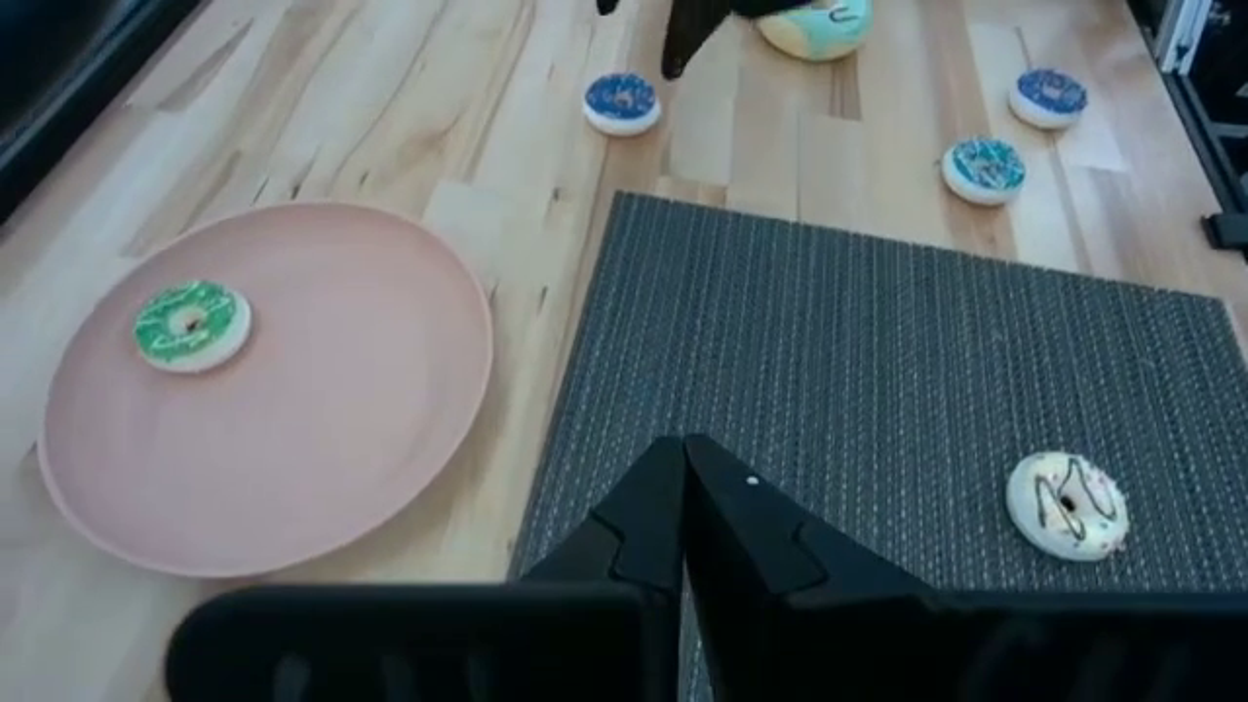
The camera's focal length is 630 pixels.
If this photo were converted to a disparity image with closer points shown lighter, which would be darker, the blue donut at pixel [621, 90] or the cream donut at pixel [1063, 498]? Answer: The blue donut.
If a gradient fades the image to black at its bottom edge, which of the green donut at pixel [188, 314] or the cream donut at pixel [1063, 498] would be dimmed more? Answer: The cream donut.
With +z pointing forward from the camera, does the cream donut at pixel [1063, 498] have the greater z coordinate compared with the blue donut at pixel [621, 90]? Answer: No.
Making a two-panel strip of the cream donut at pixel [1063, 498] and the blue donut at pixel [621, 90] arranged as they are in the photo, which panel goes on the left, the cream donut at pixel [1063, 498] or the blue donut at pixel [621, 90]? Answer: The blue donut.
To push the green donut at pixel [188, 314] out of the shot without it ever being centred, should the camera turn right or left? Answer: Right.
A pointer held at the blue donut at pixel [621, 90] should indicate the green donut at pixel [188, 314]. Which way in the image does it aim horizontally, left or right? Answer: Left.
